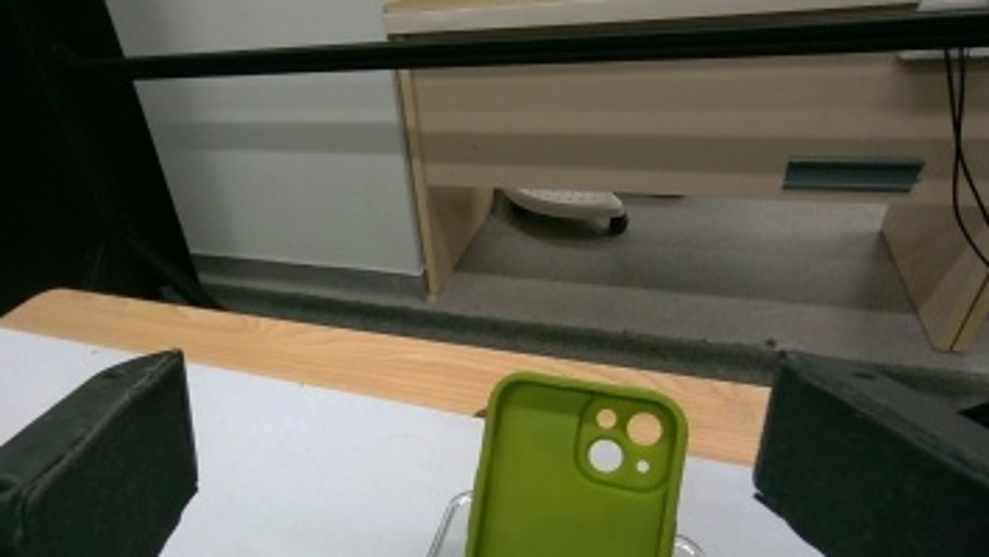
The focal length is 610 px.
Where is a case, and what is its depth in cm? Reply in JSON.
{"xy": [569, 544], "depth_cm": 23.5}
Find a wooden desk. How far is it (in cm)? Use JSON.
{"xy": [692, 112], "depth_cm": 118.0}
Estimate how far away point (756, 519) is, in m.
0.310
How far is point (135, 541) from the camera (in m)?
0.078
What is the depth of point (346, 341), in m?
0.522
